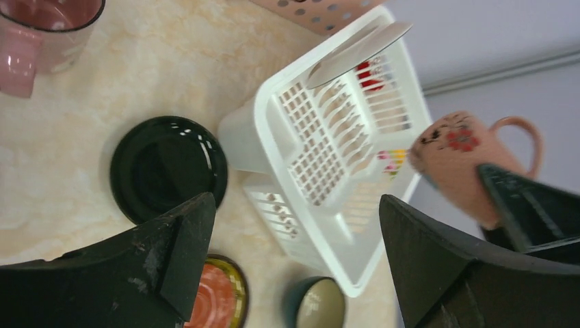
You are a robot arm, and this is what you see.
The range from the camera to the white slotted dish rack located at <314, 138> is 57.3cm.
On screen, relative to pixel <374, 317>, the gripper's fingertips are higher.
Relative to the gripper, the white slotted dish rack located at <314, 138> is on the right.
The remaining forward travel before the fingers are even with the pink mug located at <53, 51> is 14.9cm.
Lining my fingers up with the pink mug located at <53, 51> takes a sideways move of 20.3cm left.
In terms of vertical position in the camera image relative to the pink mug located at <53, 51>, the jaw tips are further down.
